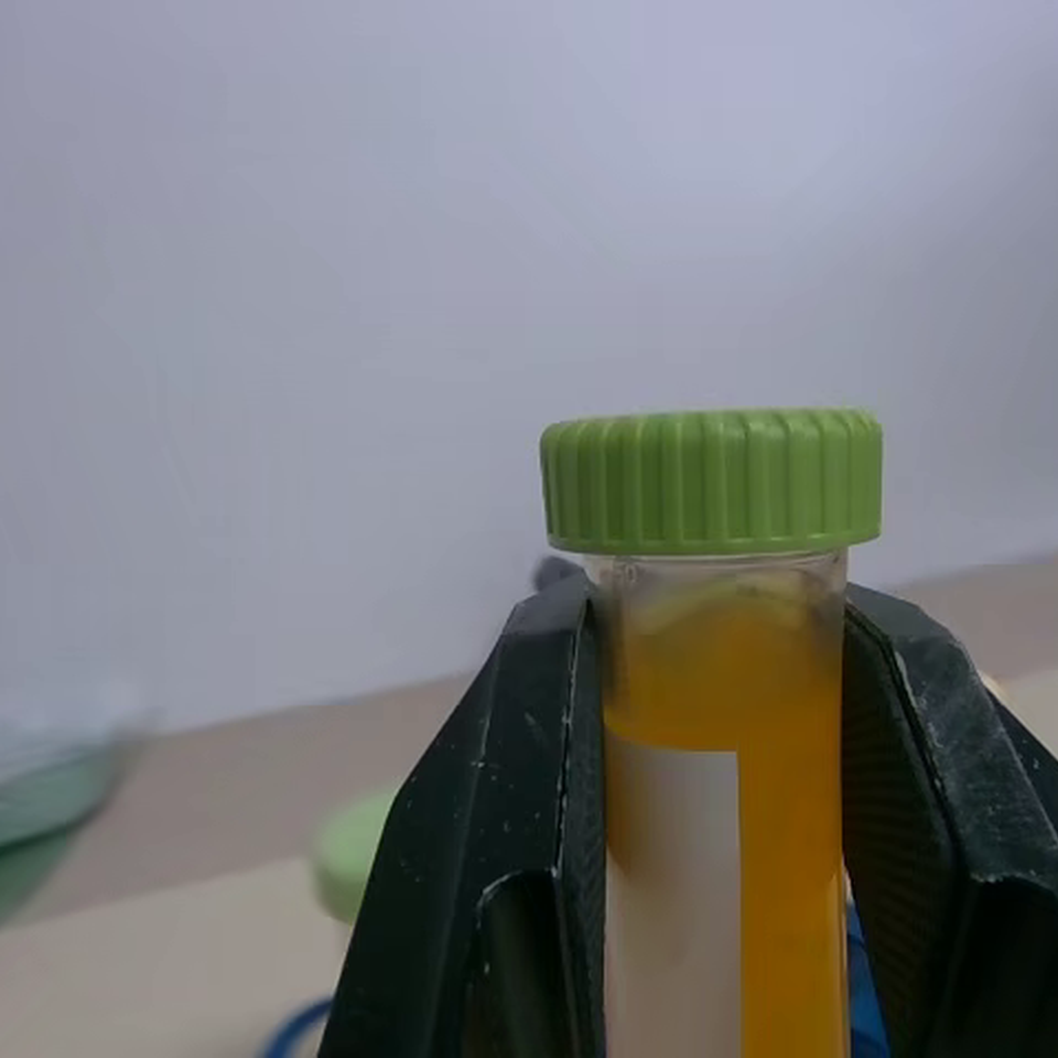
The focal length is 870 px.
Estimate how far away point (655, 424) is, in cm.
7.4
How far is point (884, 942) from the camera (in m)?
0.072
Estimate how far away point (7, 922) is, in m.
0.376
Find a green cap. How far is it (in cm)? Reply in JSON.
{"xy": [691, 483], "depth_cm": 7.3}
